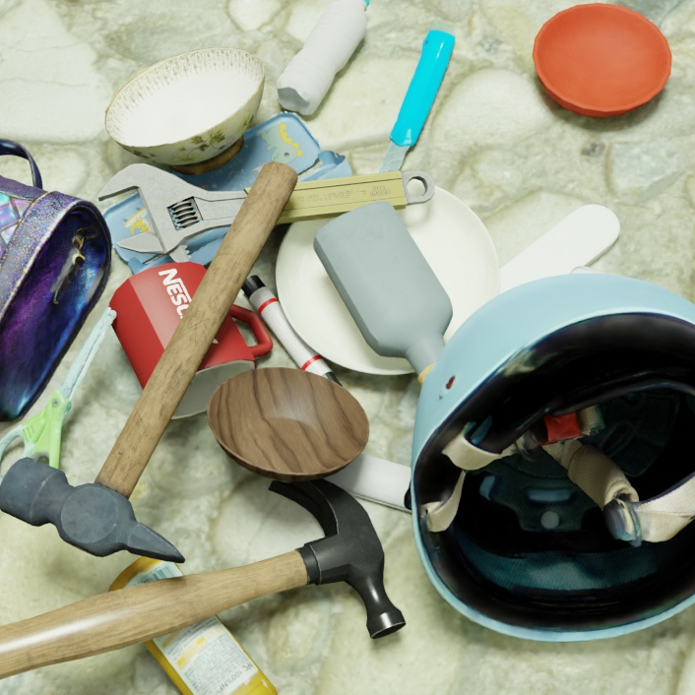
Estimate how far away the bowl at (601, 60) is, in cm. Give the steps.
Edges: (533, 60), (672, 60)
True size parallel to the image plane ≈ 12.7 cm
Size in pixels = 672 - 533 = 139 px
Focal length ≈ 900 px
Distance from the camera = focal length × true size / size in pixels = 900 × 12.7 / 139 = 82.2 cm
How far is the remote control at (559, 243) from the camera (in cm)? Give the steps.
Edges: (500, 292), (609, 209)
True size parallel to the image plane ≈ 11.5 cm
Size in pixels = √((609 - 500)² + (292 - 209)²) = 137 px
Distance from the camera = focal length × true size / size in pixels = 900 × 11.5 / 137 = 75.5 cm
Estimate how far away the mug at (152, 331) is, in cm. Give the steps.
Edges: (133, 275), (226, 379)
True size parallel to the image plane ≈ 11.2 cm
Size in pixels = √((226 - 133)² + (379 - 275)²) = 140 px
Distance from the camera = focal length × true size / size in pixels = 900 × 11.2 / 140 = 72.0 cm
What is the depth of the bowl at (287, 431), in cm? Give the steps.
Edges: (208, 424), (368, 424)
True size parallel to the image plane ≈ 11.8 cm
Size in pixels = 368 - 208 = 160 px
Distance from the camera = focal length × true size / size in pixels = 900 × 11.8 / 160 = 66.4 cm
